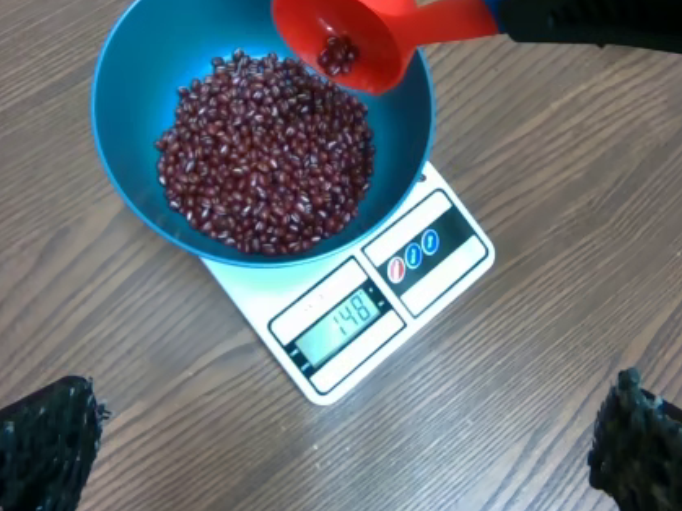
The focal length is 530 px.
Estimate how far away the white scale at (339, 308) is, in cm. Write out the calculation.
Physical span: about 15.1 cm
Edge pixels: (260, 338), (453, 193)
Span in the image = sqrt((453 - 260)^2 + (338 - 193)^2) = 241 px
Distance from the camera = focal length * physical span / span in the image = 530 * 15.1 / 241 = 33.2 cm
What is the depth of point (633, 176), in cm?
38.9
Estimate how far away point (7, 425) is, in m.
0.072
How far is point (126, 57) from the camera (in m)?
0.267
